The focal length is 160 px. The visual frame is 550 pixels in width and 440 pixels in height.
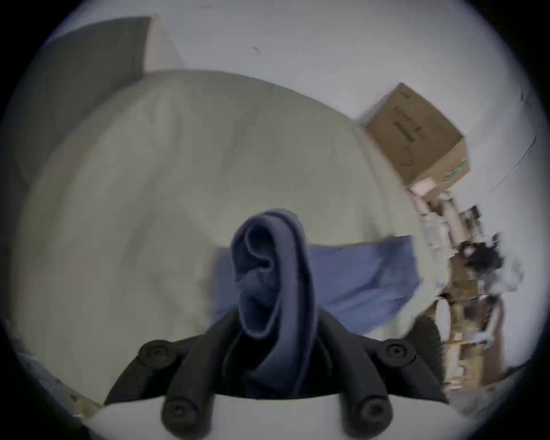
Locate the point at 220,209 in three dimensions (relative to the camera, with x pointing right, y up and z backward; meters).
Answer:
(-0.082, 0.017, -0.235)

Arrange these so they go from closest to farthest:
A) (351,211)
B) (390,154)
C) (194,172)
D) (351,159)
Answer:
1. (194,172)
2. (351,211)
3. (351,159)
4. (390,154)

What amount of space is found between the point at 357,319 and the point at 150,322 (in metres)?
0.312

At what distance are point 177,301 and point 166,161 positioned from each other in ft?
0.744

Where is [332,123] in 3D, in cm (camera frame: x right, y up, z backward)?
(28.1, 47.6, -67.8)

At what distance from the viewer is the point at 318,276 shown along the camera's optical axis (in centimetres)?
24.3

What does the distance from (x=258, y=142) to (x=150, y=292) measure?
355mm

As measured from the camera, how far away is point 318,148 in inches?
17.87

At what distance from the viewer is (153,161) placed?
0.223m

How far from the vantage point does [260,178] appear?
29.8cm

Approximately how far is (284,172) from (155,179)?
0.807 ft

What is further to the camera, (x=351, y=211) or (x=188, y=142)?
(x=351, y=211)

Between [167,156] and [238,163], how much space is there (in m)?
0.138

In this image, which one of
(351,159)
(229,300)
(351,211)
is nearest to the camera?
(229,300)

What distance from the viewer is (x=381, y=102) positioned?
2.645ft

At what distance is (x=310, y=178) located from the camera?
0.360 meters

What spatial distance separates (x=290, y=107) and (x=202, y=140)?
47.0cm

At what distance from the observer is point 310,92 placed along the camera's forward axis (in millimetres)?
775

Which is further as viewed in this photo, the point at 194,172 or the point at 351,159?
the point at 351,159

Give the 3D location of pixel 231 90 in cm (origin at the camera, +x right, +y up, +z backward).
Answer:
(-16.9, 49.8, -47.9)

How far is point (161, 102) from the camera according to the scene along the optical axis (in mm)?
311

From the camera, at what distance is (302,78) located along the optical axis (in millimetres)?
690

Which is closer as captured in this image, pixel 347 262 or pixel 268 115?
pixel 347 262
